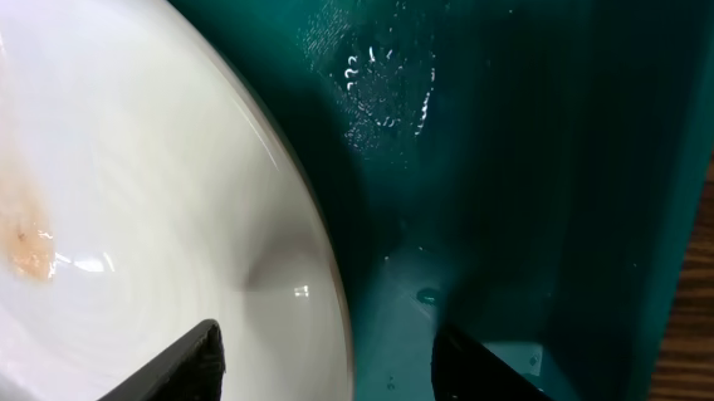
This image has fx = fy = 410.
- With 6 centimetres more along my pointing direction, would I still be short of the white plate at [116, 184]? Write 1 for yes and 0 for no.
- 0
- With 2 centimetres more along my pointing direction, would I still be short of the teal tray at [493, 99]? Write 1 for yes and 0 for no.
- 0
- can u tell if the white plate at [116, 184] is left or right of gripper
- left
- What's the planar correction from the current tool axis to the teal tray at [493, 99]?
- right 3.3 centimetres and up 5.5 centimetres
